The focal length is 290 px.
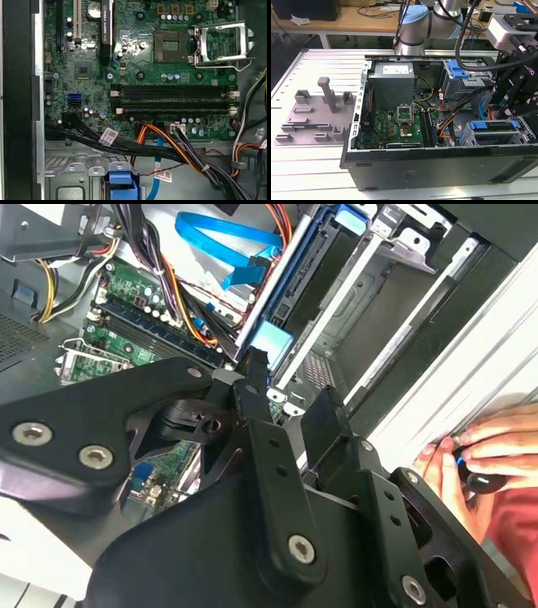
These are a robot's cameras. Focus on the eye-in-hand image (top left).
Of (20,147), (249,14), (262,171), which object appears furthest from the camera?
(249,14)

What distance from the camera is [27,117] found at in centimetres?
19.3

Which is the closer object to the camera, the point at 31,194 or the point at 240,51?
the point at 31,194

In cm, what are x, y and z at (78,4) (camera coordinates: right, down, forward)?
(-6.7, -11.4, 35.4)

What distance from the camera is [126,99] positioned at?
35.5cm

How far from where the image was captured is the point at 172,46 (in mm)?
380

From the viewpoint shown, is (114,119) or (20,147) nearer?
(20,147)

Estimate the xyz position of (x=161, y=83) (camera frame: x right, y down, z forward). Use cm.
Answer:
(3.5, -2.0, 37.5)

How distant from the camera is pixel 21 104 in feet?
0.634

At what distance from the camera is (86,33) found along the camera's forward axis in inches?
14.25

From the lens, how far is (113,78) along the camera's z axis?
1.193 ft

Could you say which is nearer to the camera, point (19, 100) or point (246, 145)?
point (19, 100)

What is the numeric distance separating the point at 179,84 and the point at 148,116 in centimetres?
5.8

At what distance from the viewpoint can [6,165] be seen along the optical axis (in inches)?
7.38

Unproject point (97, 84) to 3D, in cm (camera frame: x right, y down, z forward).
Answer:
(-4.5, -1.9, 36.0)

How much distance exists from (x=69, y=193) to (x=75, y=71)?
154 mm

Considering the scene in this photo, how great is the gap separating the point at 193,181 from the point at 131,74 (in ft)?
0.541

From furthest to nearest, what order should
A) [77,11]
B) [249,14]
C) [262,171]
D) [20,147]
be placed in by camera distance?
[249,14] > [77,11] > [262,171] > [20,147]

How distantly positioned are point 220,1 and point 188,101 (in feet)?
0.448

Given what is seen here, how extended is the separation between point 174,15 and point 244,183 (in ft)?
0.720

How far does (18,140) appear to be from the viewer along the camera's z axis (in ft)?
0.624

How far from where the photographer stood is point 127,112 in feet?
1.156

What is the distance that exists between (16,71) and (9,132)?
0.139 ft
